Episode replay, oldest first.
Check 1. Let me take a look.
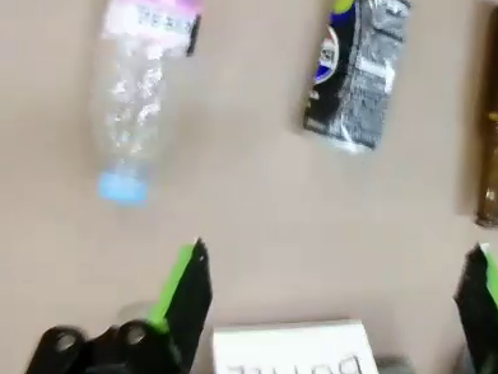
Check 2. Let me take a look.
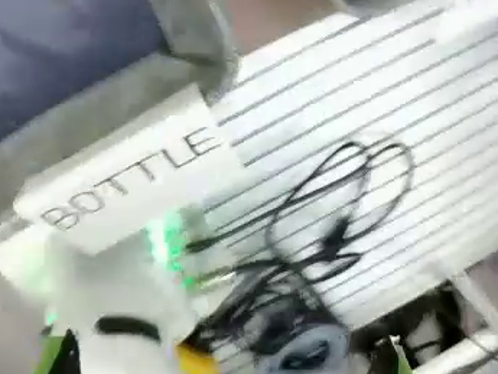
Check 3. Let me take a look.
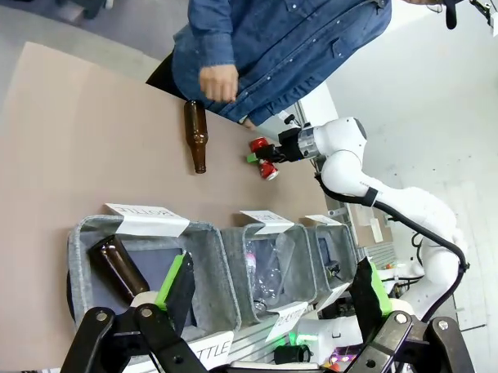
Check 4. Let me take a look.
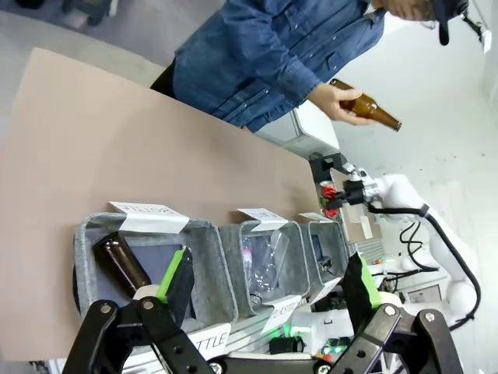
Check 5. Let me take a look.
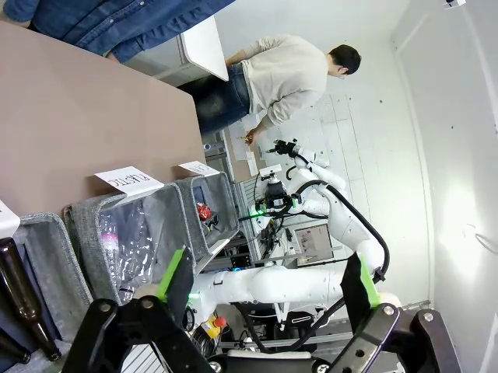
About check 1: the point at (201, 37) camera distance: 12.1 inches
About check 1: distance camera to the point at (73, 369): 3.8 inches
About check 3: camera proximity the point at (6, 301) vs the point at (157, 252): the point at (6, 301)
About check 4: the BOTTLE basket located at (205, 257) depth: 23.7 inches
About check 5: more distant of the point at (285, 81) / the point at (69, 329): the point at (285, 81)
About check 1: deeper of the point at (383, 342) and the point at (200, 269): the point at (383, 342)
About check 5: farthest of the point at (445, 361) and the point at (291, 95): the point at (291, 95)
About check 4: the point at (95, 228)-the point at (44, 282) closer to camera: the point at (44, 282)
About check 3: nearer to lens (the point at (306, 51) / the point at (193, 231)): the point at (193, 231)
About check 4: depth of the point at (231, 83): 29.9 inches
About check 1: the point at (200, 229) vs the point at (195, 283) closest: the point at (195, 283)
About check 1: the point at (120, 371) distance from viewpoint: 3.9 inches
